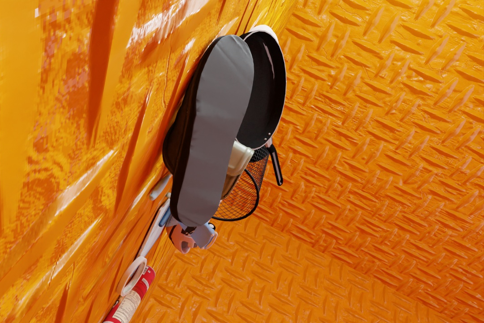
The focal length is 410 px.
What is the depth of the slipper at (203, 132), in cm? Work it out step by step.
Edges: (233, 35), (178, 221)
True span across the view: about 27.3 cm
Apparent span = sqrt((233 - 178)^2 + (221 - 35)^2) = 194 px
Depth = focal length * true span / apparent span = 410 * 27.3 / 194 = 57.7 cm
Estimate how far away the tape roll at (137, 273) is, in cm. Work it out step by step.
Edges: (144, 257), (119, 294)
True span across the view: about 9.8 cm
Apparent span = sqrt((144 - 119)^2 + (294 - 257)^2) = 45 px
Depth = focal length * true span / apparent span = 410 * 9.8 / 45 = 89.3 cm
